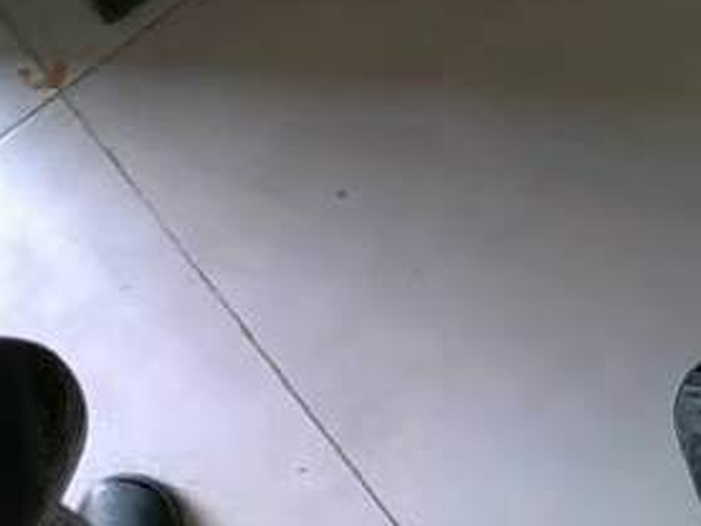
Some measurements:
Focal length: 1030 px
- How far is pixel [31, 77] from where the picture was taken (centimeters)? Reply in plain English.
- The estimated depth of pixel [31, 77] from the camera is 61.1 cm.
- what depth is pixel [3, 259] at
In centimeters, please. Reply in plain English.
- The estimated depth of pixel [3, 259] from the camera is 60.8 cm.
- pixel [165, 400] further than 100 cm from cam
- no
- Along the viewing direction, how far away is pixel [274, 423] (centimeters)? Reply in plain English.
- The camera is separated from pixel [274, 423] by 62.2 cm.
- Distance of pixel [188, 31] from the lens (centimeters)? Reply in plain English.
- The distance between the lens and pixel [188, 31] is 61.9 cm.
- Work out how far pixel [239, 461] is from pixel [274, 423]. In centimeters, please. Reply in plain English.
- The distance separating pixel [239, 461] and pixel [274, 423] is roughly 3.2 cm.
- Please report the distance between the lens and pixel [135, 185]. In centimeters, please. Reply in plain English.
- The estimated depth of pixel [135, 185] from the camera is 61.7 cm.
